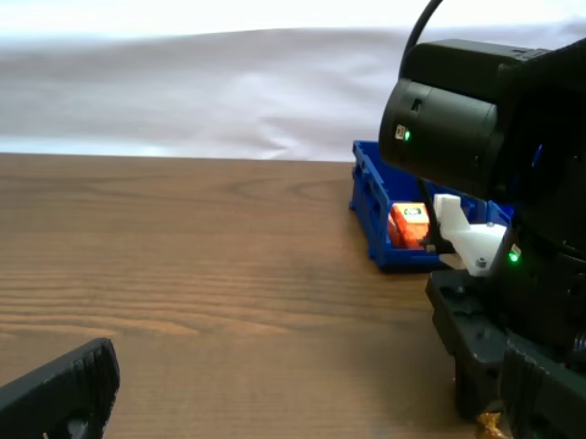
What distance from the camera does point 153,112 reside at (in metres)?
0.58

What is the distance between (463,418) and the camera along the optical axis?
0.870 ft

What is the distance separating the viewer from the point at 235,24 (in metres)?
0.52

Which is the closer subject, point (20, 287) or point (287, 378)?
point (287, 378)

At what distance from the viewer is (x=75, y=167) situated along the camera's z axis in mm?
564

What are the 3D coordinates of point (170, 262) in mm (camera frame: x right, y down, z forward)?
(-121, 43, 394)

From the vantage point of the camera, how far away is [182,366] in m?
0.29

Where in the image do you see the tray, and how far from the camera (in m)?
[372, 210], 0.405 m

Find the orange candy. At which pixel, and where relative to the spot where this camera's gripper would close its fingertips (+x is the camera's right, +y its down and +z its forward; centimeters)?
(409, 224), offset (11.4, -3.1, 29.4)

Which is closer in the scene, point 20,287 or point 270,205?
point 20,287

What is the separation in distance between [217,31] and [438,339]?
45.6 cm

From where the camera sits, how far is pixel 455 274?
23.5cm

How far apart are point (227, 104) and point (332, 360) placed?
1.333ft

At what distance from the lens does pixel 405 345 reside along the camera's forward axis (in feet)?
1.04

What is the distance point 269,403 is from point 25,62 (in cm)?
54.6

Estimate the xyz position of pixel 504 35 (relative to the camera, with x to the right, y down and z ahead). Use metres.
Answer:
(0.293, -0.254, 0.538)

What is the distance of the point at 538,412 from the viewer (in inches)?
2.96

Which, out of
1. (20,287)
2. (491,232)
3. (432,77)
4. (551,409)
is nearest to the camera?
(551,409)

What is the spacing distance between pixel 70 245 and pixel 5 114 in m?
0.30
